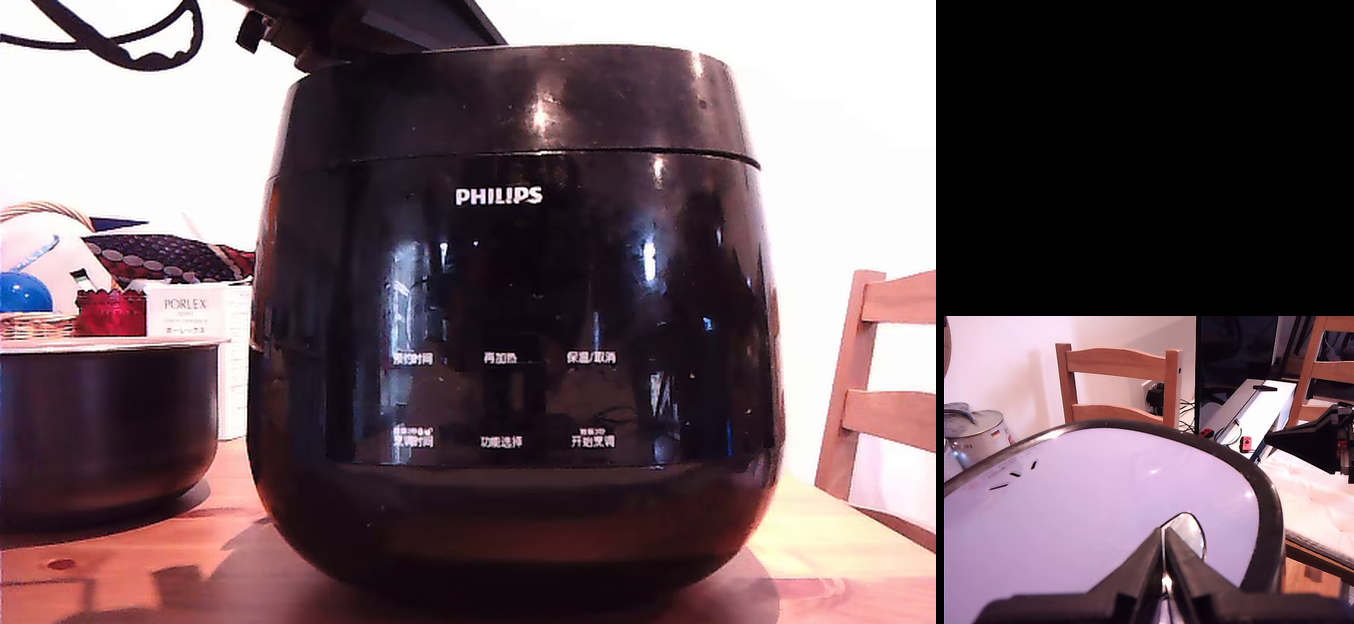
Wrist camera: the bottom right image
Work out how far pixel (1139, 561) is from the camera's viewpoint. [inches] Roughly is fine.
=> 4
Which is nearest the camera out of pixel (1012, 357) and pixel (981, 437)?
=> pixel (981, 437)
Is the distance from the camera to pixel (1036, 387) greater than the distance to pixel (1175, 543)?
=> Yes.
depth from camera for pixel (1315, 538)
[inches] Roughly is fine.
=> 25
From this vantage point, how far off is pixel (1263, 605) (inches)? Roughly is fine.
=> 2
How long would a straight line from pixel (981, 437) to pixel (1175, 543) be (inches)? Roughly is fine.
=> 17
